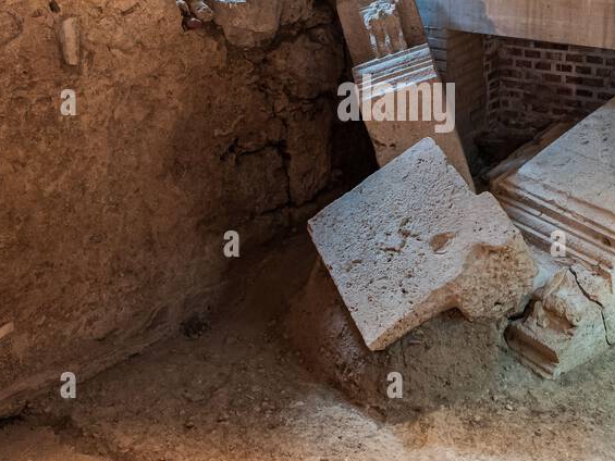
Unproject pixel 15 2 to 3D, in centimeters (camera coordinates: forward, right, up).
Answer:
(472, -155, 123)

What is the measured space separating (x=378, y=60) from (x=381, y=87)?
28 centimetres

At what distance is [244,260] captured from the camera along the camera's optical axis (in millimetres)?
6107

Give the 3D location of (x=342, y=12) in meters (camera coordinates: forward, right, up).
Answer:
(5.86, 0.24, 1.51)

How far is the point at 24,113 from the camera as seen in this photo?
15.9 feet

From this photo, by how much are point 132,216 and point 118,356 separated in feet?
2.81

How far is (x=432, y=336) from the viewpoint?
184 inches

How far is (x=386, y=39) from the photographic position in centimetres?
578

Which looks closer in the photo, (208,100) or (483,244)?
(483,244)

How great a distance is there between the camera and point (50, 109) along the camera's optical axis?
195 inches

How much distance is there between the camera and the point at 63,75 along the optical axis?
498 cm

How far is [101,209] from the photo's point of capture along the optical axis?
528cm

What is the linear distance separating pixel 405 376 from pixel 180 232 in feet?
6.14

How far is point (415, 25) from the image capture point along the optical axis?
230 inches

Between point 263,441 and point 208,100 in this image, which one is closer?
point 263,441

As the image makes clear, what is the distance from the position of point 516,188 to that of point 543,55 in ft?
7.23

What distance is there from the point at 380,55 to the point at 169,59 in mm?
1409

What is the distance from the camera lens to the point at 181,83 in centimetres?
553

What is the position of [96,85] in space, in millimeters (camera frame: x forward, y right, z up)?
(5121, -1216, 853)

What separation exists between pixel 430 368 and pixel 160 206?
79.6 inches
